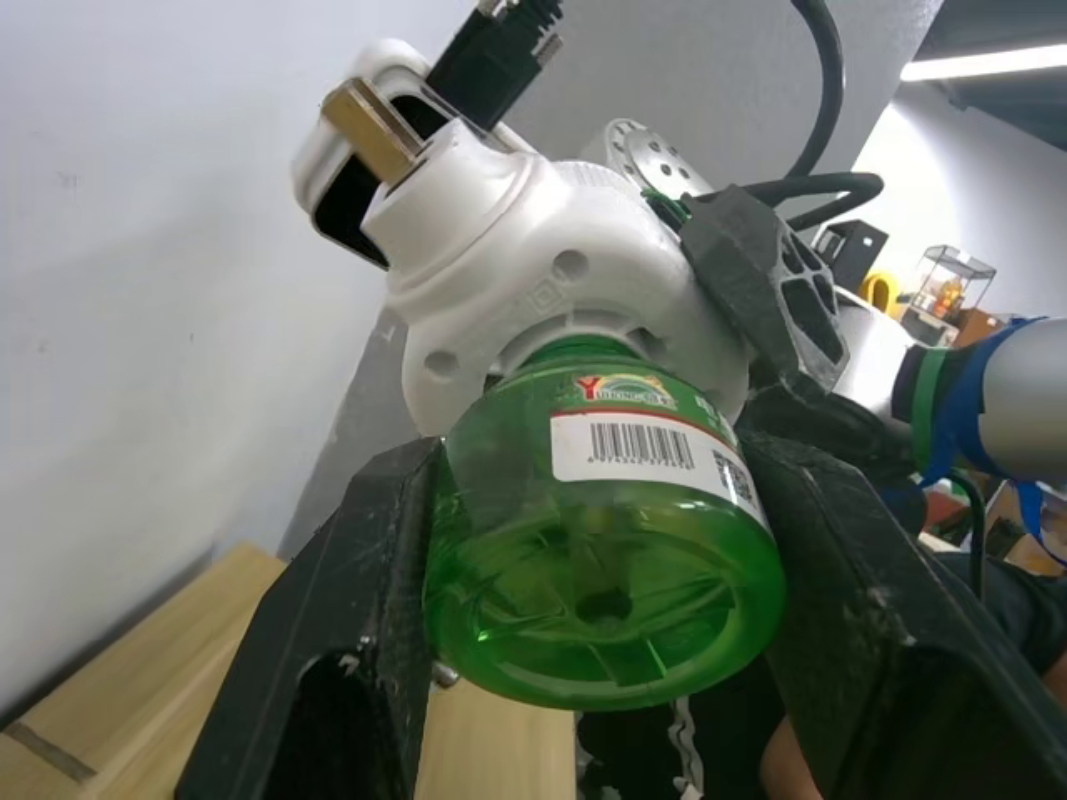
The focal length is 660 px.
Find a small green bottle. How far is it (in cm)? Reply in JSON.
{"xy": [606, 567], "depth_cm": 7.1}
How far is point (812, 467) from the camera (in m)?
0.08
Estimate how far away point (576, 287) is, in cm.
10.9
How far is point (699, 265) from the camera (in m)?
0.11
